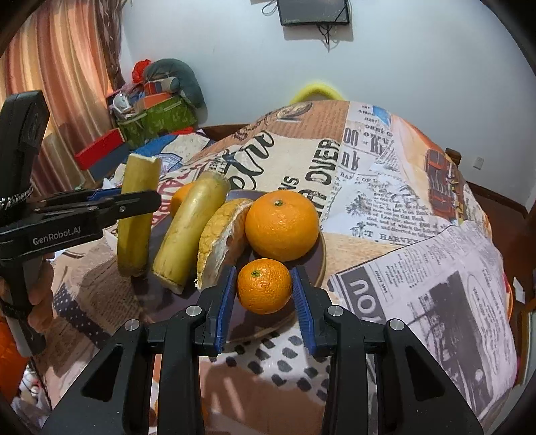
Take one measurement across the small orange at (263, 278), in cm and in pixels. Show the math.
Physical span ≈ 3.2 cm
Opposite edges: (262, 258), (267, 314)
Apparent span = √((267 − 262)² + (314 − 258)²) = 56 px
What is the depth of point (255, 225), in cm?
17.3
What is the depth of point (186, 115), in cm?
142.0
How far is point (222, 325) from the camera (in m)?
0.074
